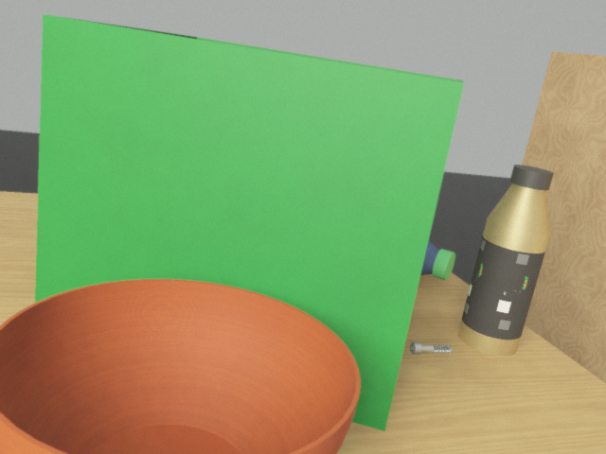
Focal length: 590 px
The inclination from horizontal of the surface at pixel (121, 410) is 39 degrees.
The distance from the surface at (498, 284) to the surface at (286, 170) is 224 millimeters.
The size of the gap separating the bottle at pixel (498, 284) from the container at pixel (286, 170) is 43 millimeters.
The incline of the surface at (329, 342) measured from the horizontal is 87 degrees.
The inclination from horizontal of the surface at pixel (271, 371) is 61 degrees.
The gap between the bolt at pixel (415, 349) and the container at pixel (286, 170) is 5 millimeters.
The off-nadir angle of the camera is 74 degrees.
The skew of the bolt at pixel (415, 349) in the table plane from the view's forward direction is 75 degrees.
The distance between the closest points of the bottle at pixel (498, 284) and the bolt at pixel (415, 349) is 28 millimeters.
